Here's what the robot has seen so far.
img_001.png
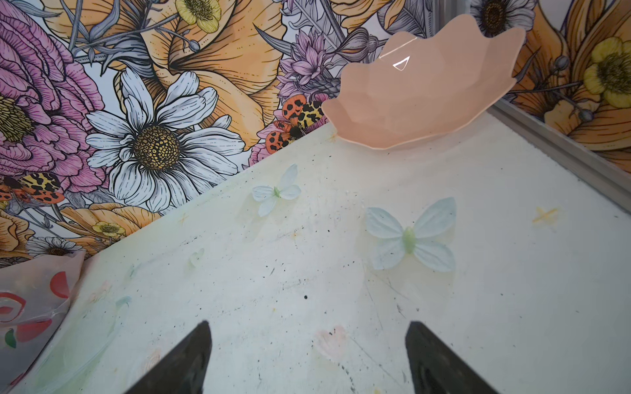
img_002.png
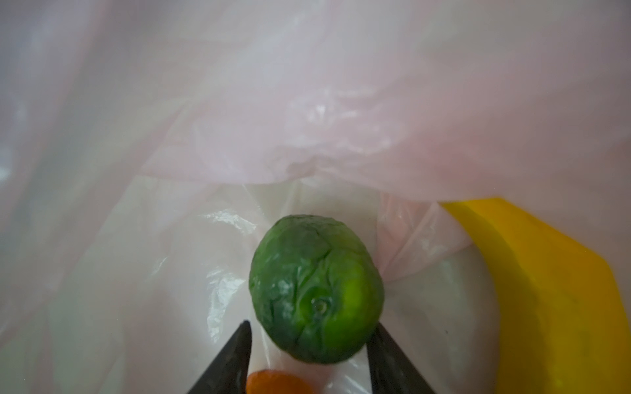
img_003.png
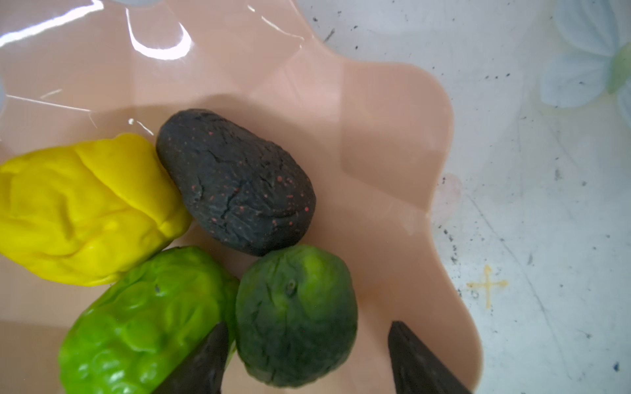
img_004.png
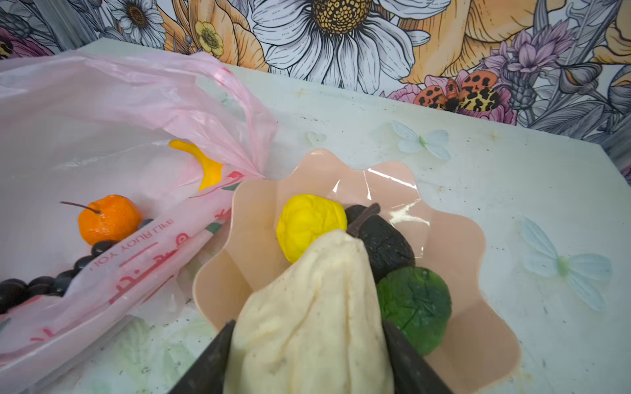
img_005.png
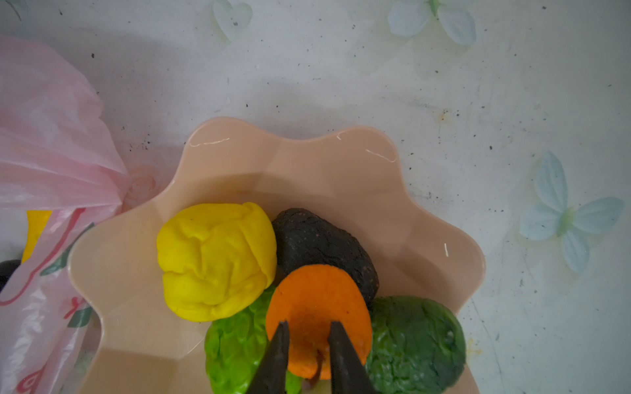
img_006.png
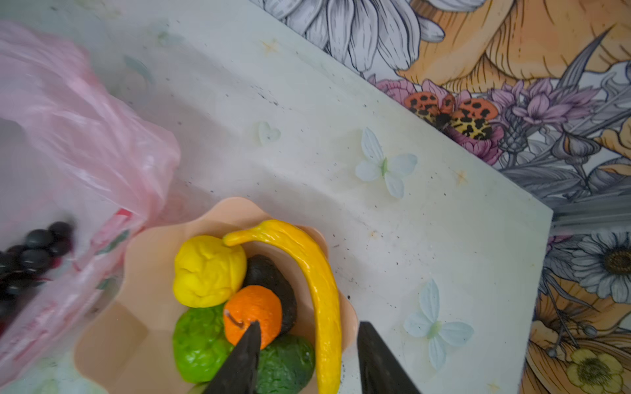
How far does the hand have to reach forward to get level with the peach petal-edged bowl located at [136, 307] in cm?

9.6 centimeters.

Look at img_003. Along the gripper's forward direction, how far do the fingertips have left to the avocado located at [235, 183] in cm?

3.0 centimeters.

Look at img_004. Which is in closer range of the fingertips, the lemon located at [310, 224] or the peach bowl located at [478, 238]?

The lemon.

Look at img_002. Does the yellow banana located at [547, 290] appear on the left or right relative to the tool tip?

Right.

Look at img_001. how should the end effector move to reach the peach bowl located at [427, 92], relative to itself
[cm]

19.6 centimeters right, 8.4 centimeters up, 33.7 centimeters forward.

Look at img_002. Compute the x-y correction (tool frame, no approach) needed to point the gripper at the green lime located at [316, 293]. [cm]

0.3 centimeters right, 3.1 centimeters up.

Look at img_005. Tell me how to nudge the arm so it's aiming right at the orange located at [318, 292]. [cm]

0.5 centimeters right, 0.6 centimeters up.

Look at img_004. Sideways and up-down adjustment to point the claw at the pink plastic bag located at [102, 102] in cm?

21.1 centimeters left, 7.7 centimeters up.

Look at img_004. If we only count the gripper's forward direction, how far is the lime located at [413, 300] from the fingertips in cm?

5.8 centimeters.

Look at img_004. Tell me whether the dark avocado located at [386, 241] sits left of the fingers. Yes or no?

No.

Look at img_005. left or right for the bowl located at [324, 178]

Right.

